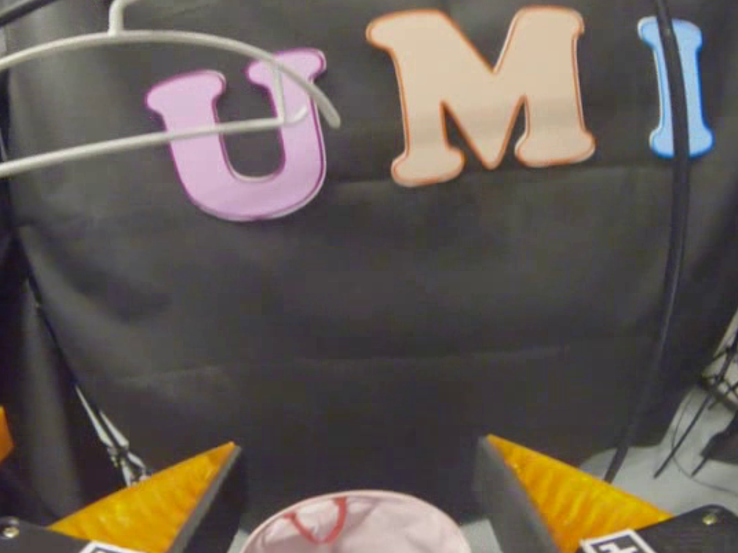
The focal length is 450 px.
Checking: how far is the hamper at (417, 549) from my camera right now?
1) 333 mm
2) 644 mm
2
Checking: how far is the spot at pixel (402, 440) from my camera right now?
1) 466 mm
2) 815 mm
2
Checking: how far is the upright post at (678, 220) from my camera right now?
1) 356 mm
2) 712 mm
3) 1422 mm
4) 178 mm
1
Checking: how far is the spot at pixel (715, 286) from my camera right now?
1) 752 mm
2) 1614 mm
1
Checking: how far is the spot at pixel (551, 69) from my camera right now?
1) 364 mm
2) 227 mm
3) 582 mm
3
